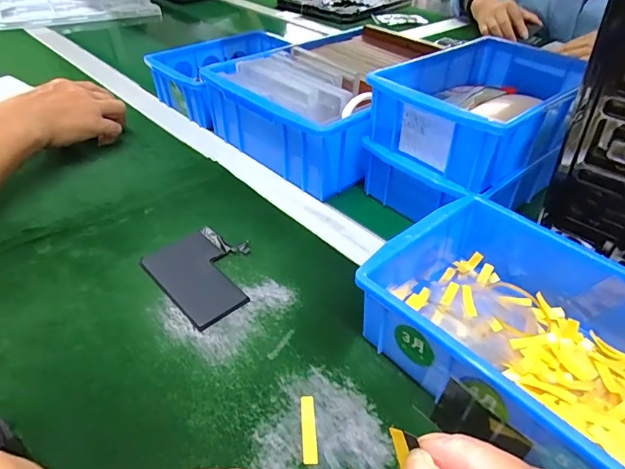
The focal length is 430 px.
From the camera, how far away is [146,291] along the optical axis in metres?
0.331

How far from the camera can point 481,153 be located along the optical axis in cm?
31.4

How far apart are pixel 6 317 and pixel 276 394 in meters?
0.207

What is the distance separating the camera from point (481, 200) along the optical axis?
319 millimetres

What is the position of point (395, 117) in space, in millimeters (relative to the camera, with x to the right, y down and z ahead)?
(71, -100, 366)

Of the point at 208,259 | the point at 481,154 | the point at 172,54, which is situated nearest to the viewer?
the point at 481,154

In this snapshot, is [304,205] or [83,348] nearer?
[83,348]

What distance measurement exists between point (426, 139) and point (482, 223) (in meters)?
0.083

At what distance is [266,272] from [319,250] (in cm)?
5.3

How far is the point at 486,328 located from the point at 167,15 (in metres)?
1.059

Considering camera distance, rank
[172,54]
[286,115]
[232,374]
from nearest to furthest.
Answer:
1. [232,374]
2. [286,115]
3. [172,54]

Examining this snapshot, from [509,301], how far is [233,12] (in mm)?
1007

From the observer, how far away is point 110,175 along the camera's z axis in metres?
0.459

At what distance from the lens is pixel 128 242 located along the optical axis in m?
0.375

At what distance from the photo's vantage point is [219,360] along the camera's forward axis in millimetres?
285

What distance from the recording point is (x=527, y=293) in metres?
0.316

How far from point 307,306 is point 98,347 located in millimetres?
147

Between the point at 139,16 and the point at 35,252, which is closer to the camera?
the point at 35,252

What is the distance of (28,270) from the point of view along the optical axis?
34.5cm

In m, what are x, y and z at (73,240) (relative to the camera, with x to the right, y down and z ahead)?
(-0.209, 0.005, 0.373)

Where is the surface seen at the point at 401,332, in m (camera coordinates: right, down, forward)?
(0.054, 0.060, 0.259)

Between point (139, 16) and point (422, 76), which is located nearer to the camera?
point (422, 76)

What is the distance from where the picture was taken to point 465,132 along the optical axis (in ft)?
1.026
